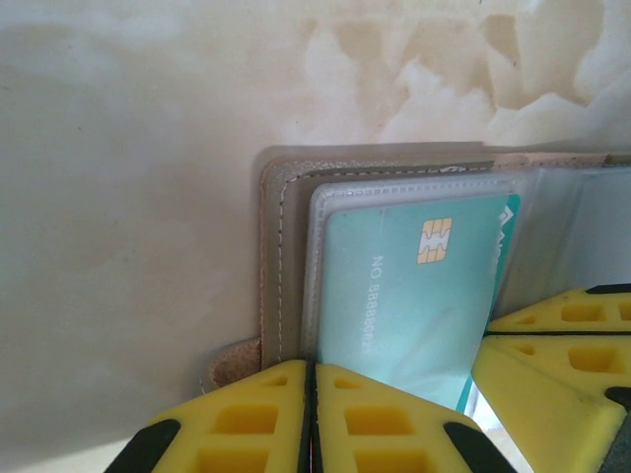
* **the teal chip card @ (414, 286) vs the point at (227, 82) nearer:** point at (227, 82)
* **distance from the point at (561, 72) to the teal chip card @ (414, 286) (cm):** 6.7
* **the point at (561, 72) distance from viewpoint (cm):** 9.8
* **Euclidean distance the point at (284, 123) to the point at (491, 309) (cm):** 7.9
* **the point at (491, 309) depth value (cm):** 11.0
